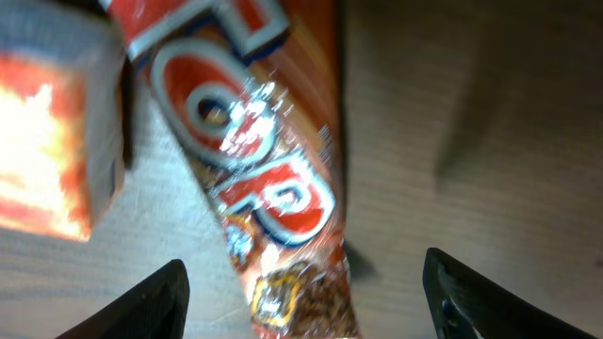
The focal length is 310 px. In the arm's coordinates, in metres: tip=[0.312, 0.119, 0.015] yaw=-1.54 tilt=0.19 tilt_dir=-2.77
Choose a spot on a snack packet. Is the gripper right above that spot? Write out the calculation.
Snack packet: at (236, 56)
Spot straight below the gripper: (294, 217)
Error right in the image: about -0.012 m
Error up in the image: about 0.066 m
Image right, in the arm's axes = (cos(yaw), sin(yaw)) = (cos(-1.54), sin(-1.54)) = (0.031, -1.000)
Image up, in the arm's axes = (-sin(yaw), cos(yaw)) = (1.000, 0.031)
Move = error right * image right + error up * image up = -0.012 * (0.031, -1.000) + 0.066 * (1.000, 0.031) = (0.066, 0.014) m
Target = tip + move = (0.312, 0.119) + (0.066, 0.014) = (0.378, 0.133) m
Distance to move = sqrt(0.066^2 + 0.014^2) = 0.067 m
Lined up (within 0.02 m)? 0.067 >= 0.02, so no
